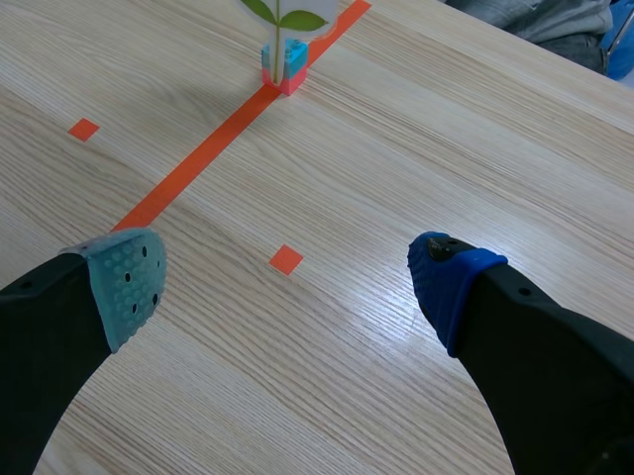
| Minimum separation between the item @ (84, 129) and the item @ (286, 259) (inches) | 7.9 in |
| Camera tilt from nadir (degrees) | 27° |
